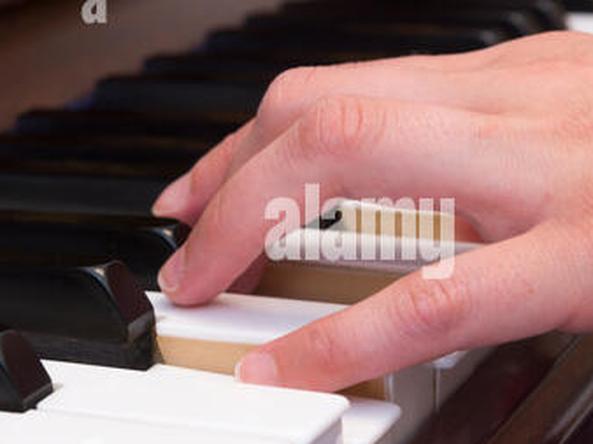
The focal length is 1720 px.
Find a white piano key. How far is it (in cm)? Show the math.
Pixel: (214, 411)
Endpoints: (50, 372), (337, 443)
Span in pixels = √((337 - 50)² + (443 - 372)²) = 296 px
True span ≈ 4.8 cm
Distance = focal length · true span / span in pixels = 1720 · 4.8 / 296 = 27.9 cm
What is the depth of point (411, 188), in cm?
31.2
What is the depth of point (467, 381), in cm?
31.6
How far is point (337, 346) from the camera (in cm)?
29.1
